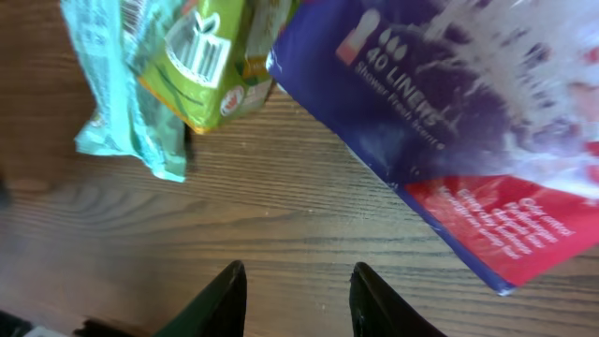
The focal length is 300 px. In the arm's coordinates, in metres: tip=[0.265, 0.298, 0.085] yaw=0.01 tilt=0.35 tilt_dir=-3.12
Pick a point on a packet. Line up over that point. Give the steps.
Packet: at (450, 83)
Where the gripper would land: (353, 164)
Error right in the image ≈ 0.036 m
Error up in the image ≈ 0.058 m
Image right, in the arm's axes = (cos(yaw), sin(yaw)) = (cos(0.01), sin(0.01)) = (1.000, 0.010)
Image up, in the arm's axes = (-sin(yaw), cos(yaw)) = (-0.010, 1.000)
Move = error right * image right + error up * image up = 0.036 * (1.000, 0.010) + 0.058 * (-0.010, 1.000) = (0.035, 0.058) m
Target = tip + move = (0.265, 0.298) + (0.035, 0.058) = (0.300, 0.356) m
Distance to move = sqrt(0.035^2 + 0.058^2) = 0.068 m
Already lined up (within 0.02 m)? 0.068 >= 0.02, so no
